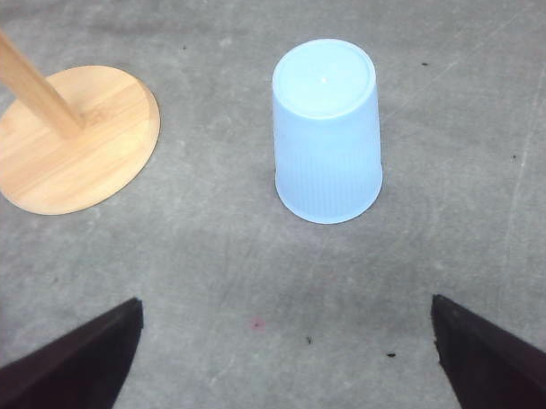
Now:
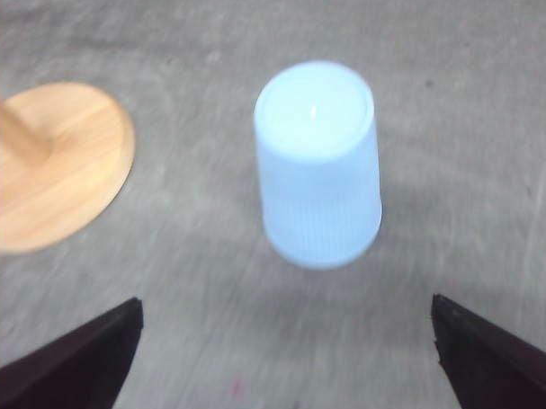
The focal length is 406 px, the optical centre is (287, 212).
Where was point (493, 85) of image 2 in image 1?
[483, 64]
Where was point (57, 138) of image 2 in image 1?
[89, 113]
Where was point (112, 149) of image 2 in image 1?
[138, 125]
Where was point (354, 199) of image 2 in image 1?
[358, 157]
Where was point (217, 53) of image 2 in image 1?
[229, 39]
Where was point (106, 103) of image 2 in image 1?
[132, 81]
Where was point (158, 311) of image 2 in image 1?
[184, 265]
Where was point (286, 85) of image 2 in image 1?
[299, 57]
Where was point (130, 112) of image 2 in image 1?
[152, 93]
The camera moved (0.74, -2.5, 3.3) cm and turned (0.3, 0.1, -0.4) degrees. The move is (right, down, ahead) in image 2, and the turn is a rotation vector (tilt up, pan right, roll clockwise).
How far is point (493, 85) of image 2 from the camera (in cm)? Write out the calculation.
In image 1: (483, 64)
Lens distortion: small
With the camera's turn undone = (483, 64) rotated by (-0.3, -0.1, 0.4) degrees = (483, 68)
Parallax in y = 68 − 85 = -17 px
Pixels from centre = 68 − 212 = -144 px
Depth = (focal length × move down − pixels from centre × move ahead) ÷ parallax = (406 × (-2.5) − (-144) × 3.3) ÷ (-17) = (-1015 − (-475.2)) ÷ (-17) = -539.8 ÷ (-17) = 31.8 cm
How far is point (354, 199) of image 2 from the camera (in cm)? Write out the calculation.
In image 1: (358, 157)
Lens distortion: small
With the camera's turn undone = (358, 157) rotated by (-0.3, -0.1, 0.4) degrees = (358, 160)
Parallax in y = 160 − 199 = -39 px
Pixels from centre = 160 − 212 = -52 px
Depth = (focal length × move down − pixels from centre × move ahead) ÷ parallax = (406 × (-2.5) − (-52) × 3.3) ÷ (-39) = (-1015 − (-171.6)) ÷ (-39) = -843.4 ÷ (-39) = 21.6 cm
